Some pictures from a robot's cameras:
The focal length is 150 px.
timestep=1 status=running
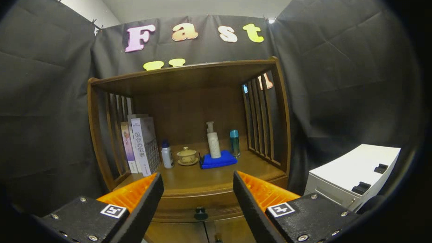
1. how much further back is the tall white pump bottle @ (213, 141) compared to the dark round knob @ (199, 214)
Around 269 millimetres, I think.
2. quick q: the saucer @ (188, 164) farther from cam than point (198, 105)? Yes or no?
no
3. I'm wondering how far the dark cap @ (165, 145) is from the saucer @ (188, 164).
Estimated: 125 millimetres.
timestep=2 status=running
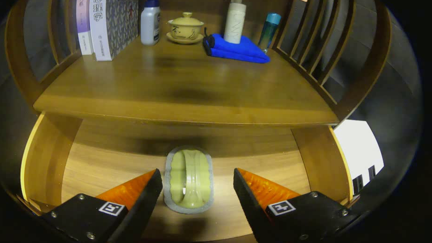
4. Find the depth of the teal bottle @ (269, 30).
It's roughly 294 millimetres from the lens.
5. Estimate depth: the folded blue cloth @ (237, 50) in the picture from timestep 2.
Somewhere near 281 millimetres.
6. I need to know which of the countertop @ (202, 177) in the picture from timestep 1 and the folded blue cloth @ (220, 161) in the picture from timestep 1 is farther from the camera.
The folded blue cloth is farther.
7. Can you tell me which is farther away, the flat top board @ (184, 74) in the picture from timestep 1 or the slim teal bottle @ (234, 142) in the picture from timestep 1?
That would be the slim teal bottle.
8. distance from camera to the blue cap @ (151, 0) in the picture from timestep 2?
I'd estimate 179 millimetres.
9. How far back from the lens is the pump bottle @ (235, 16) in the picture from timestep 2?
Looks like 267 millimetres.
